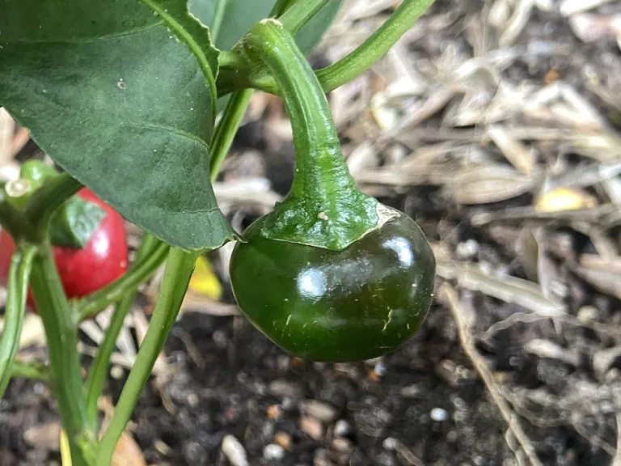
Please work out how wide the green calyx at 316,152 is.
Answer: About 14 millimeters.
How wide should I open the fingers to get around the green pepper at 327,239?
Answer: About 23 millimeters.
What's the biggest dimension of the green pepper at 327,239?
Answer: About 45 millimeters.
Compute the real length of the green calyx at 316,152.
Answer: About 31 millimeters.
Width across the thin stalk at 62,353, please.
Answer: About 5 millimeters.
